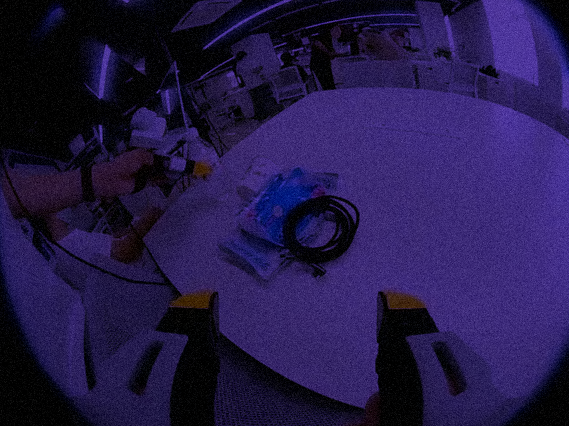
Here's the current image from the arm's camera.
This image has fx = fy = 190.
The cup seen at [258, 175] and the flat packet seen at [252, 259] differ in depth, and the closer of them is the flat packet.
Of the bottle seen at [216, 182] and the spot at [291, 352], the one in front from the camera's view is the spot at [291, 352].
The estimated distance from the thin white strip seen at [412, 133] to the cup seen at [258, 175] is 0.408m.
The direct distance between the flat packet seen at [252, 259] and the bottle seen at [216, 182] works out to 0.210m.
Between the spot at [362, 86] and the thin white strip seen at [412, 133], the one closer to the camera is the thin white strip seen at [412, 133].
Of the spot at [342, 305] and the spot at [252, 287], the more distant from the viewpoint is the spot at [252, 287].
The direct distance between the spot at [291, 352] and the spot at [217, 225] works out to 0.284m.
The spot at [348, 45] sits 1.987m from the camera.
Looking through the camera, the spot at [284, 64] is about 2.485m away.
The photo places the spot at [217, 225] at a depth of 0.383m.
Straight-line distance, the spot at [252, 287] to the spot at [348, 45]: 3.319m.
